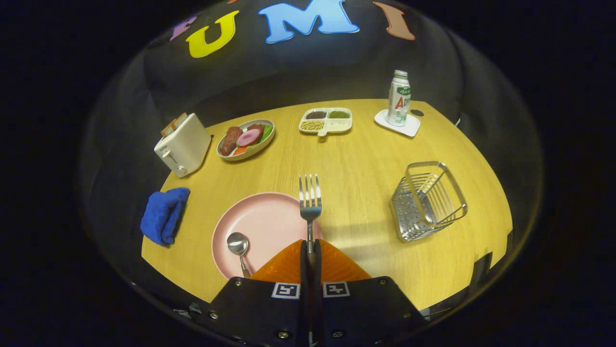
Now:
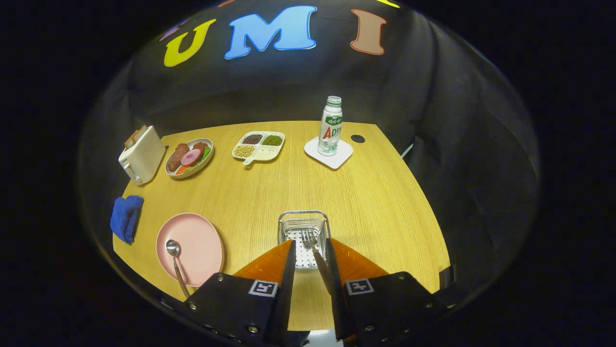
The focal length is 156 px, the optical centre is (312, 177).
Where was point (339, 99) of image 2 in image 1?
[405, 72]
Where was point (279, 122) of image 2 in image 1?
[336, 101]
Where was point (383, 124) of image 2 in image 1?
[432, 101]
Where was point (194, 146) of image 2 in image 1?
[249, 128]
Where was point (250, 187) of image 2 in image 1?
[334, 158]
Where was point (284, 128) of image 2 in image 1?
[345, 105]
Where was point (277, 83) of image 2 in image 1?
[330, 62]
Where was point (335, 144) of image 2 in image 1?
[405, 114]
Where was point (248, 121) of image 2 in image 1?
[301, 103]
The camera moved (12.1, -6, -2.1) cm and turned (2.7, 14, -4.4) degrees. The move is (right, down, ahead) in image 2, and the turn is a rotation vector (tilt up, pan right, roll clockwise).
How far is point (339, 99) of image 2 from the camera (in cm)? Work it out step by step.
Match in image 1: (405, 72)
Lens distortion: too large to triangulate
Estimated depth: about 32.1 cm
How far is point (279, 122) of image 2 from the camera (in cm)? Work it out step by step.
Match in image 1: (336, 101)
Lens distortion: too large to triangulate
Estimated depth: about 60.3 cm
